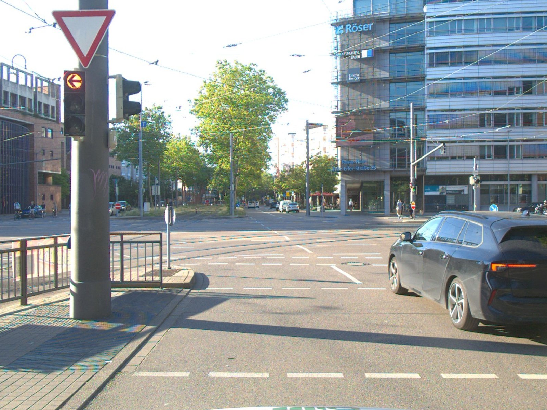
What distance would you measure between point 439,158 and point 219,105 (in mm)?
26454

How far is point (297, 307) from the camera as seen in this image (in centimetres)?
819

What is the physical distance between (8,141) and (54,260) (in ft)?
232

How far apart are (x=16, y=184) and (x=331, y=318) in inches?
2983

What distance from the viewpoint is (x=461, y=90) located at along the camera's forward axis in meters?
59.4

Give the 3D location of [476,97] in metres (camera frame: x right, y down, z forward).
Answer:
(21.98, -11.12, 59.08)

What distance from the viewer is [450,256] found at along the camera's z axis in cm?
722

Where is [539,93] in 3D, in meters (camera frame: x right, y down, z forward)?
(28.80, -11.49, 58.87)

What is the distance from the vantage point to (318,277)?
1153 centimetres

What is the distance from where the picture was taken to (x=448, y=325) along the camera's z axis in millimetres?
6989

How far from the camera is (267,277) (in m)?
11.5

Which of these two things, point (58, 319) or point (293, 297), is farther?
point (293, 297)

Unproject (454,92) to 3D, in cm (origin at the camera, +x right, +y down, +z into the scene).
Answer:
(1969, -1163, 5951)

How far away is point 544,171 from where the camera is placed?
58.4 metres

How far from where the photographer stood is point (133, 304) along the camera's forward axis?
8432mm

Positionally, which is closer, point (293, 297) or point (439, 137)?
point (293, 297)

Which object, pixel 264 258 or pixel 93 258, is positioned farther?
pixel 264 258

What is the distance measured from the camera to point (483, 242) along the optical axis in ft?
22.3

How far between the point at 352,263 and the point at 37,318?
846 centimetres

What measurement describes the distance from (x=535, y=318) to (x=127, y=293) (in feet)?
21.2

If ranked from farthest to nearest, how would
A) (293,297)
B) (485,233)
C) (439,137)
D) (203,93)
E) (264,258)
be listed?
1. (203,93)
2. (439,137)
3. (264,258)
4. (293,297)
5. (485,233)

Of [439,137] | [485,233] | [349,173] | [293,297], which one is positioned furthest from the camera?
[349,173]

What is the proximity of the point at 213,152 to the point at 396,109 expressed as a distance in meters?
24.7
